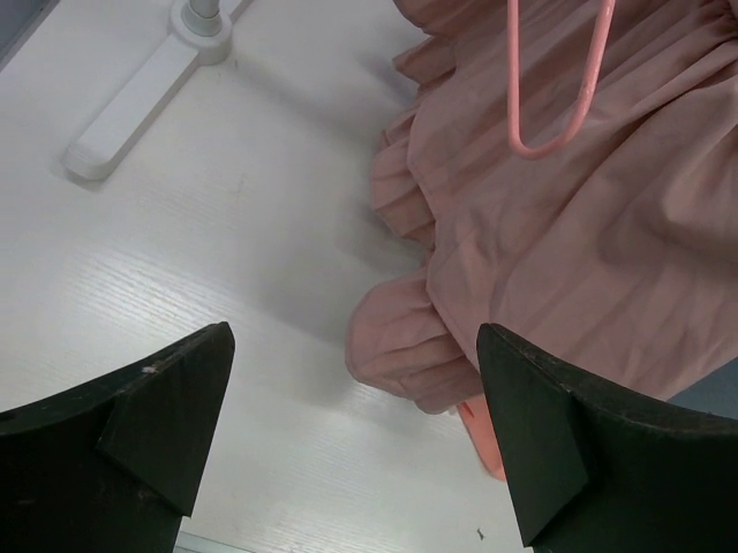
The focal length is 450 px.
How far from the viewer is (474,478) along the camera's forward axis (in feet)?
1.513

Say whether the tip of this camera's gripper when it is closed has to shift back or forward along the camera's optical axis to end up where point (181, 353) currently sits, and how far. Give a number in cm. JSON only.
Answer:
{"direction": "back", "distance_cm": 3.5}

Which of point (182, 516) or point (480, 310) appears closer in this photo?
point (182, 516)

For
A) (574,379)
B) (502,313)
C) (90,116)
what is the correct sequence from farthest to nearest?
1. (90,116)
2. (502,313)
3. (574,379)

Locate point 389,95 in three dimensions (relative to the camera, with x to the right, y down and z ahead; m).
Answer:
(0.019, -0.214, 0.512)

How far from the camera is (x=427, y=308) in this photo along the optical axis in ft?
0.961

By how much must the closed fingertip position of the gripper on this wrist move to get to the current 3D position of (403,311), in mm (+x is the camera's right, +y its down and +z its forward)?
(26, 3, 149)

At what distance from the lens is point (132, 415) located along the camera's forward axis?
0.295 ft

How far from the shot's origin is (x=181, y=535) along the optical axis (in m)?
0.353

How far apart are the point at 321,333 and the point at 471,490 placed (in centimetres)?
22.3

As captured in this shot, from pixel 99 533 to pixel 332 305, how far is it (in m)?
0.360

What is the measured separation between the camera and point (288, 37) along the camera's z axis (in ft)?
1.569

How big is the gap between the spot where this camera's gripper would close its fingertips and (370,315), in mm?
158

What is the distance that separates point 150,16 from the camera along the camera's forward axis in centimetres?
42.5

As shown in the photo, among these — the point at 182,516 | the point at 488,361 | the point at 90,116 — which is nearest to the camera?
the point at 182,516

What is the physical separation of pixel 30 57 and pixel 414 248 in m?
0.385

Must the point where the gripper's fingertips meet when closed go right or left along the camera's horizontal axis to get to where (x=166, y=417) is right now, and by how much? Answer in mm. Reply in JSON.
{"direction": "left", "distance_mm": 42}

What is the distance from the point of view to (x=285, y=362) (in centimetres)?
41.2

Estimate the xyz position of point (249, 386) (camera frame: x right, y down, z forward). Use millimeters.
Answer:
(-108, 91, 396)

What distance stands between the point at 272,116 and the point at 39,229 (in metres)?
0.229

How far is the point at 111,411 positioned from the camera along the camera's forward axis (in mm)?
83

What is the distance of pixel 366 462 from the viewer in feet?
1.385

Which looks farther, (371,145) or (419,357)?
(371,145)

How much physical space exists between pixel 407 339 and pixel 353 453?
18.3 cm

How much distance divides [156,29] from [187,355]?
0.434 meters

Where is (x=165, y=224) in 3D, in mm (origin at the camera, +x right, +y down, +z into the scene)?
(-183, -52, 397)

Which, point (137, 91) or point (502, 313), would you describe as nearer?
point (502, 313)
